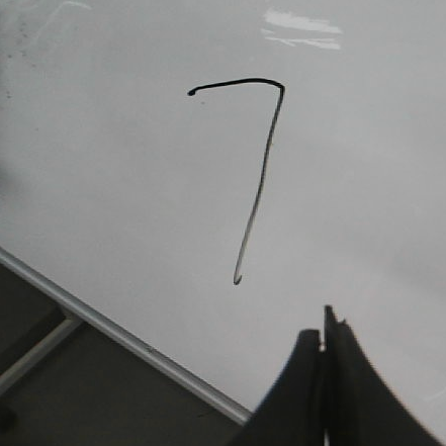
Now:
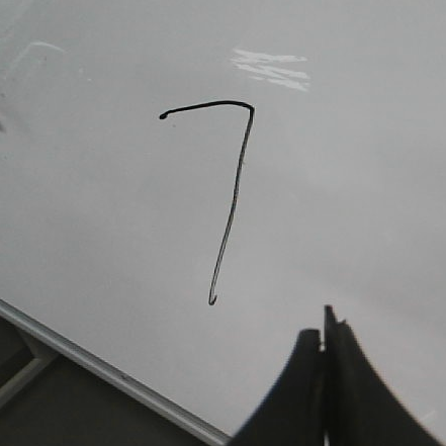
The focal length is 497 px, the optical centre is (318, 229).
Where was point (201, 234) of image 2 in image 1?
[227, 214]
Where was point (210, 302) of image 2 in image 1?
[235, 282]
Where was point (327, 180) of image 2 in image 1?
[357, 166]
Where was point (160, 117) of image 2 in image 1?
[189, 94]
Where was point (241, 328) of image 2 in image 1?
[264, 309]
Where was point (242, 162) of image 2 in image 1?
[270, 143]
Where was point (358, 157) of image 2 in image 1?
[390, 143]
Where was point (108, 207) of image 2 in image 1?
[136, 183]
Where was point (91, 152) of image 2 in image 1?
[120, 126]
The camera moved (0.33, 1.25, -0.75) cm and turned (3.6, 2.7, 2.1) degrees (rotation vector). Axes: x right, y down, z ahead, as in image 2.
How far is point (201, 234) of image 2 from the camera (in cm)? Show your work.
Same point in image 1: (227, 214)
Lens distortion: small
Without the rotation = (227, 214) rotated by (-3.6, -2.7, -2.1) degrees = (203, 249)
Shift in y = 249 - 234 = 15 px
Pixels from centre = 249 - 229 = 20 px
Depth = (focal length * move down - pixels from centre * move ahead) / shift = (497 * 1.25 - 20 * (-0.75)) / 15 = (621.25 - (-15)) / 15 = 636.25 / 15 = 42.4 cm
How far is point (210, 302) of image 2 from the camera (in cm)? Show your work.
Same point in image 1: (235, 282)
Lens distortion: small
Without the rotation = (235, 282) rotated by (-3.6, -2.7, -2.1) degrees = (212, 318)
Shift in y = 318 - 302 = 16 px
Pixels from centre = 318 - 229 = 89 px
Depth = (focal length * move down - pixels from centre * move ahead) / shift = (497 * 1.25 - 89 * (-0.75)) / 16 = (621.25 - (-66.75)) / 16 = 688 / 16 = 43.0 cm
